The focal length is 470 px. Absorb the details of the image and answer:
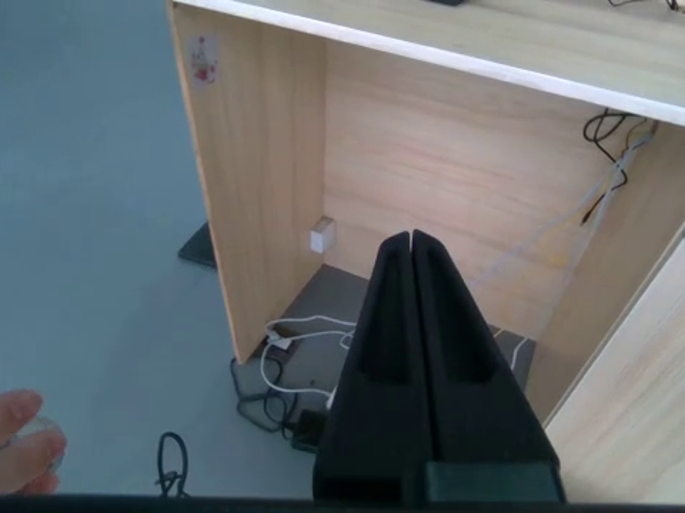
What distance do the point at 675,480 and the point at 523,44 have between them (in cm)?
81.5

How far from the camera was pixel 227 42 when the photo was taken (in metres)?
0.84

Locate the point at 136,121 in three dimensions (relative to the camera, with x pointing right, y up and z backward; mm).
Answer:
(-880, 585, -2154)

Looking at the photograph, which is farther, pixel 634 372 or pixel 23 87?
pixel 23 87

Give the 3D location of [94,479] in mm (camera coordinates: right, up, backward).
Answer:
(-552, -506, -1114)

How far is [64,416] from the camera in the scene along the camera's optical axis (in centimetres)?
121.9

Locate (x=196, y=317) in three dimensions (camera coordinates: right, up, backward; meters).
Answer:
(-0.416, -0.180, -1.425)

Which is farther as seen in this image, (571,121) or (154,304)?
(154,304)

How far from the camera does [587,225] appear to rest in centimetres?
107.9

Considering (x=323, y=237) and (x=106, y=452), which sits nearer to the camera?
(x=106, y=452)

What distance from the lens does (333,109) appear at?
1.21 meters

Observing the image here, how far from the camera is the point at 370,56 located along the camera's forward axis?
108.7 centimetres

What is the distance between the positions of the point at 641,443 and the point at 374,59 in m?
0.95

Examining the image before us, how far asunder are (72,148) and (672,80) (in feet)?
6.90

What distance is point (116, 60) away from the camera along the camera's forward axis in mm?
2542

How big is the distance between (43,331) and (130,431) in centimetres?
44.0

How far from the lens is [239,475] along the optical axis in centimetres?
111.0

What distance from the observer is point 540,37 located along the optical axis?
0.61 m

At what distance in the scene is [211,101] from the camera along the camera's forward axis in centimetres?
86.7

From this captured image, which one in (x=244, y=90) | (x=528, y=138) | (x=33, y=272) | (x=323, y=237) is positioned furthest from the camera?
(x=33, y=272)

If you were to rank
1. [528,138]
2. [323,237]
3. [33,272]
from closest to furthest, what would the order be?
[528,138] → [323,237] → [33,272]

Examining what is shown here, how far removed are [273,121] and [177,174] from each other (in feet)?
3.20

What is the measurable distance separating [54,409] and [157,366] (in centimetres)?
24.6
